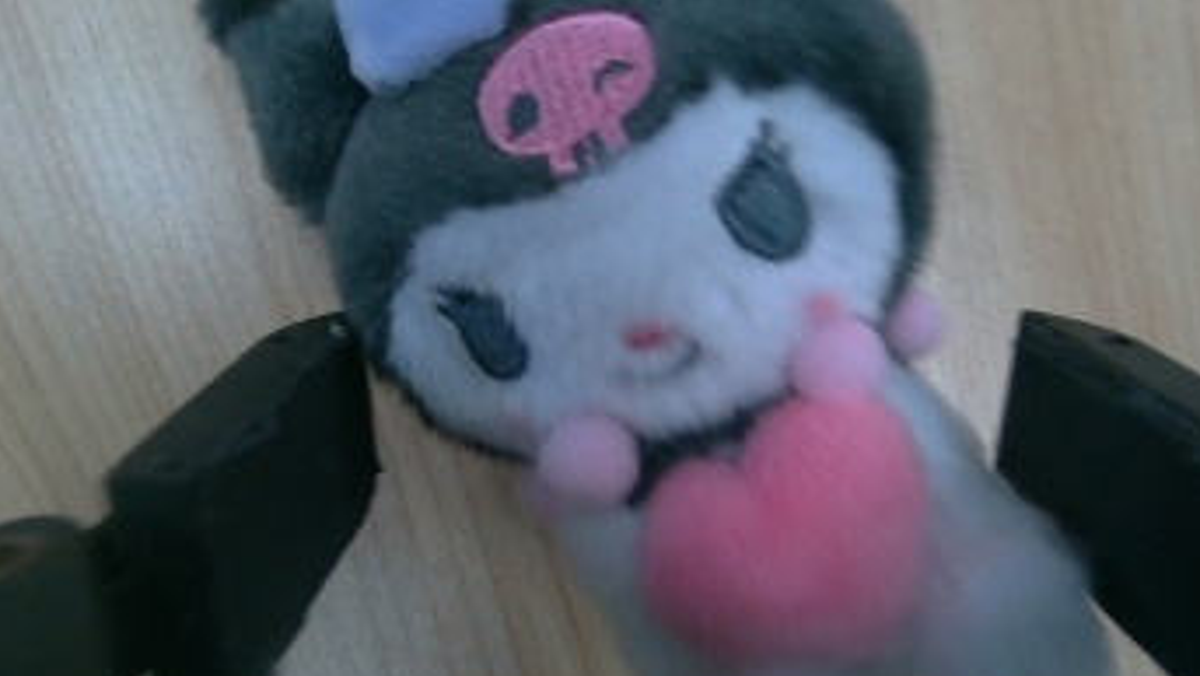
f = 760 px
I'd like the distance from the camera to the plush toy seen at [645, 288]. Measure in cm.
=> ~6.9cm
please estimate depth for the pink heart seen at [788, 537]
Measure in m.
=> ~0.064m
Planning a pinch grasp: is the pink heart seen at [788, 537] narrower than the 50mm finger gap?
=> yes
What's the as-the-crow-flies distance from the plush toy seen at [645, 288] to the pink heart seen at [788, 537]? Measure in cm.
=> ~2.5cm
